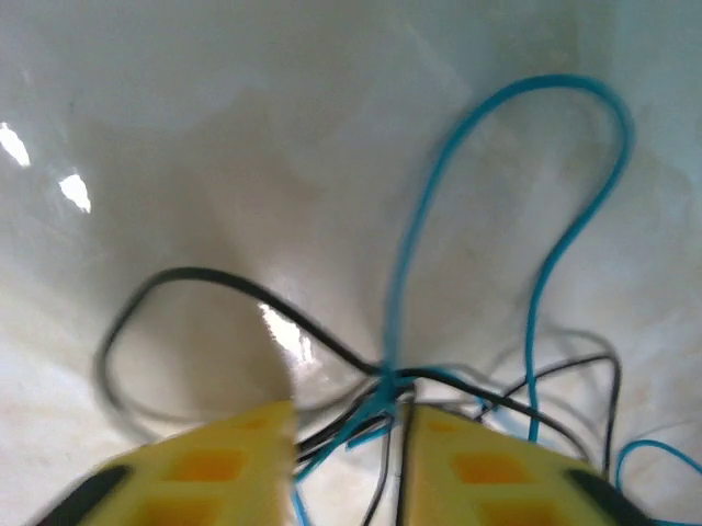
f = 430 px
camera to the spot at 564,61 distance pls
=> The spot at 564,61 sits about 0.070 metres away.
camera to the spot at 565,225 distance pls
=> The spot at 565,225 sits about 0.087 metres away.
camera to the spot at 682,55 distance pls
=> The spot at 682,55 sits about 0.073 metres away.
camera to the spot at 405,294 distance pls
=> The spot at 405,294 sits about 0.088 metres away.
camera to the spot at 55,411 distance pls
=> The spot at 55,411 sits about 0.084 metres away.
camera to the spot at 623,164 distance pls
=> The spot at 623,164 sits about 0.083 metres away.
